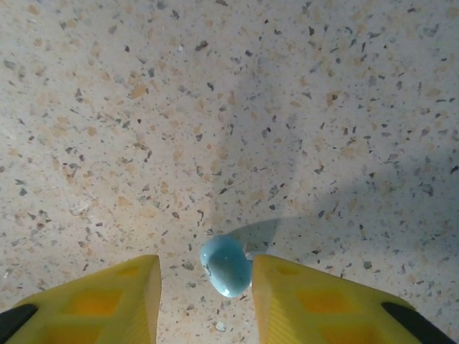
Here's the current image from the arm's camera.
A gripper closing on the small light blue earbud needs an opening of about 1.5 cm.
